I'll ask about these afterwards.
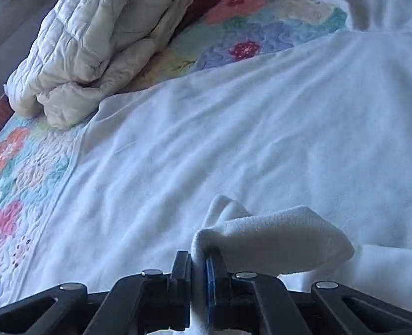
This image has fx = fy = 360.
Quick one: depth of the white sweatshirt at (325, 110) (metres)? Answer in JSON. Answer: {"estimate_m": 0.367}
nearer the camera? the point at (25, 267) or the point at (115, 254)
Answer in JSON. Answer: {"estimate": "point at (115, 254)"}
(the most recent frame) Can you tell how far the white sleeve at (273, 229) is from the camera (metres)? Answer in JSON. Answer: {"estimate_m": 0.149}
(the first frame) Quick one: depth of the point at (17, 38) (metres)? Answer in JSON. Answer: {"estimate_m": 1.307}
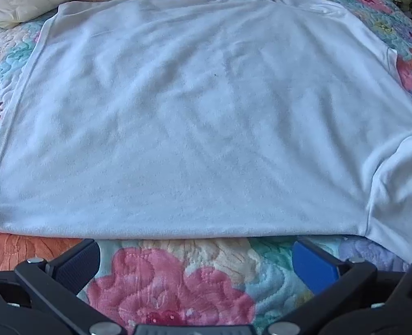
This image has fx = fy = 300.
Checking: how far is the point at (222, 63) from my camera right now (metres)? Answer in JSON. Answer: {"estimate_m": 0.427}
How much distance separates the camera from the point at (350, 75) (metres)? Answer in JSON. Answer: {"estimate_m": 0.444}
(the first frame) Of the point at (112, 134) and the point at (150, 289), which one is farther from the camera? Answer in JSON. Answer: {"estimate": "point at (112, 134)"}
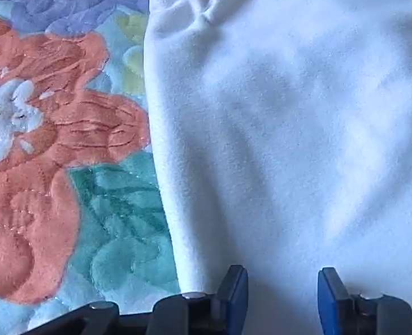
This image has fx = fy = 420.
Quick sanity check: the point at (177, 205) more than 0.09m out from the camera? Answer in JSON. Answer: {"estimate": true}
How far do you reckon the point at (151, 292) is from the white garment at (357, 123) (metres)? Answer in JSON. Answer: {"estimate_m": 0.127}
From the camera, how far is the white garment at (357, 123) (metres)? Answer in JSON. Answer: {"estimate_m": 0.201}
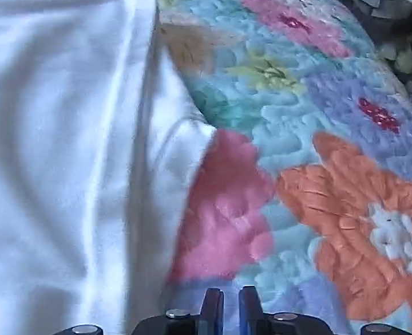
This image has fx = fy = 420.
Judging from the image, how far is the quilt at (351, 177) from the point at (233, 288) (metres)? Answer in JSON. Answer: {"estimate_m": 0.140}
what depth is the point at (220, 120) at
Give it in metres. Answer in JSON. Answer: {"estimate_m": 0.294}
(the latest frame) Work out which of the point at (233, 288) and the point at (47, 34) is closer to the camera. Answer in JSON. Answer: {"estimate": "point at (233, 288)"}
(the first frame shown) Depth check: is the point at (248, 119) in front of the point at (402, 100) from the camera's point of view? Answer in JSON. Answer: {"estimate": false}
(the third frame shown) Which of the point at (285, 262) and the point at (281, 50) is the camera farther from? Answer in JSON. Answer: {"estimate": "point at (281, 50)"}
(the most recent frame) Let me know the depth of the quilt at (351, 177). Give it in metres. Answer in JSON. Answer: {"estimate_m": 0.294}
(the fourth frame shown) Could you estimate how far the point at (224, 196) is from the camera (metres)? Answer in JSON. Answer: {"estimate_m": 0.241}
